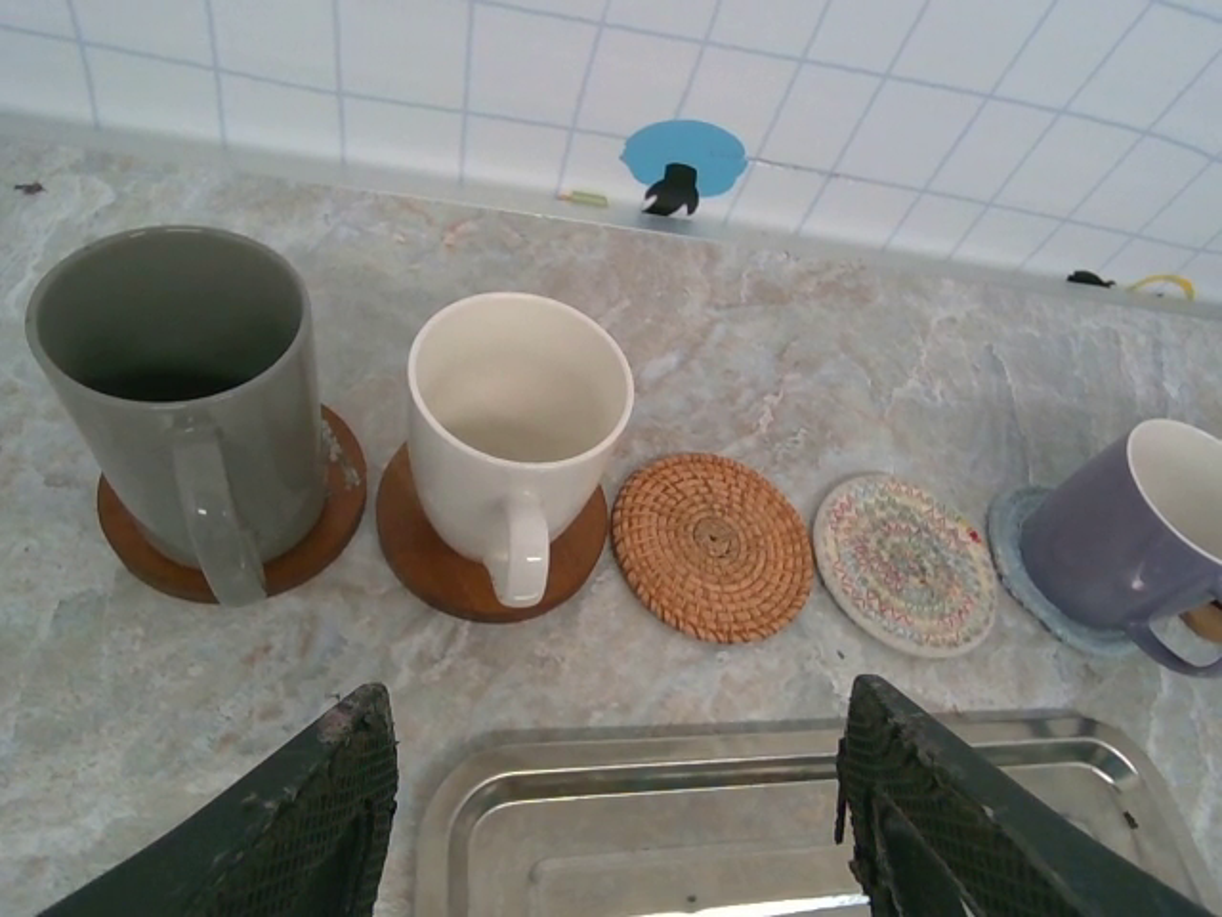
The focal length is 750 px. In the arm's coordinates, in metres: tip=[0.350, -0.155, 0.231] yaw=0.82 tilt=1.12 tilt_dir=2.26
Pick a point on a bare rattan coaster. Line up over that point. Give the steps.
Bare rattan coaster: at (713, 545)
Spot straight below the gripper: (461, 898)
Offset right in the picture ≈ 0.108 m
Offset up in the picture ≈ 0.158 m
Picture right, in the arm's axes = (cos(yaw), sin(yaw)) = (cos(0.82), sin(0.82)) = (0.682, 0.731)
Picture up, in the arm's axes = (-sin(yaw), cos(yaw)) = (-0.731, 0.682)
Move = offset right × picture right + offset up × picture up = 0.108 × (0.682, 0.731) + 0.158 × (-0.731, 0.682) = (-0.042, 0.187) m
Target = tip + move = (0.350, -0.155) + (-0.042, 0.187) = (0.308, 0.032) m
Distance to move = √((-0.042)² + 0.187²) = 0.192 m
Lined up before the move (within 0.02 m)? 0.192 ≥ 0.02, so no
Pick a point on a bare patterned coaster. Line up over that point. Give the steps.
Bare patterned coaster: at (907, 564)
Spot straight below the gripper: (461, 898)
Offset right in the picture ≈ 0.219 m
Offset up in the picture ≈ 0.160 m
Picture right, in the arm's axes = (cos(yaw), sin(yaw)) = (cos(0.82), sin(0.82)) = (0.682, 0.731)
Picture up, in the arm's axes = (-sin(yaw), cos(yaw)) = (-0.731, 0.682)
Move = offset right × picture right + offset up × picture up = 0.219 × (0.682, 0.731) + 0.160 × (-0.731, 0.682) = (0.032, 0.269) m
Target = tip + move = (0.350, -0.155) + (0.032, 0.269) = (0.382, 0.114) m
Distance to move = √(0.032² + 0.269²) = 0.271 m
Lined up before the move (within 0.02 m)? 0.271 ≥ 0.02, so no
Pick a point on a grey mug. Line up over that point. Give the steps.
Grey mug: at (176, 381)
Spot straight below the gripper: (461, 898)
Offset right in the picture ≈ -0.137 m
Offset up in the picture ≈ 0.170 m
Picture right, in the arm's axes = (cos(yaw), sin(yaw)) = (cos(0.82), sin(0.82)) = (0.682, 0.731)
Picture up, in the arm's axes = (-sin(yaw), cos(yaw)) = (-0.731, 0.682)
Move = offset right × picture right + offset up × picture up = -0.137 × (0.682, 0.731) + 0.170 × (-0.731, 0.682) = (-0.218, 0.016) m
Target = tip + move = (0.350, -0.155) + (-0.218, 0.016) = (0.132, -0.139) m
Distance to move = √((-0.218)² + 0.016²) = 0.219 m
Lined up before the move (within 0.02 m)? 0.219 ≥ 0.02, so no
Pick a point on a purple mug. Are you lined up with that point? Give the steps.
Purple mug: at (1144, 526)
Spot straight below the gripper: (461, 898)
Offset right in the picture ≈ 0.291 m
Offset up in the picture ≈ 0.148 m
Picture right, in the arm's axes = (cos(yaw), sin(yaw)) = (cos(0.82), sin(0.82)) = (0.682, 0.731)
Picture up, in the arm's axes = (-sin(yaw), cos(yaw)) = (-0.731, 0.682)
Move = offset right × picture right + offset up × picture up = 0.291 × (0.682, 0.731) + 0.148 × (-0.731, 0.682) = (0.090, 0.314) m
Target = tip + move = (0.350, -0.155) + (0.090, 0.314) = (0.440, 0.159) m
Distance to move = √(0.090² + 0.314²) = 0.327 m
Lined up (within 0.02 m)? 0.327 ≥ 0.02, so no
